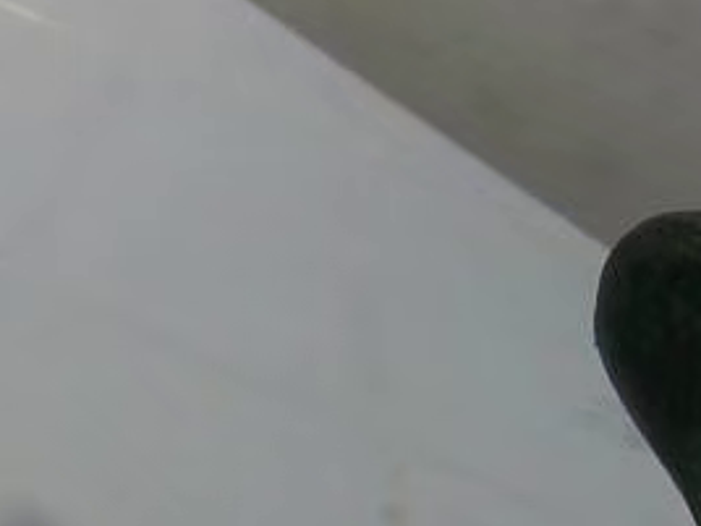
Input: Measured from the camera, is the point at <357, 168> farther than the point at <409, 406>? Answer yes or no.
Output: Yes.
Input: How much distance separates the camera from the point at <221, 205>, in m? Reply in plain English.
Output: The camera sees the point at <221, 205> at a depth of 0.397 meters.
Input: In this picture, how far from the camera is the point at <482, 35>, in m? Reply in plain English.
Output: The depth of the point at <482, 35> is 0.789 meters.
Input: 0.8 meters — is the point at <98, 192> closer than that to the camera? Answer yes or no.
Output: Yes.
Input: I want to know how far the point at <48, 336> is from the camera. Answer in m. Reply in plain English.
Output: From the lens, the point at <48, 336> is about 0.288 meters away.
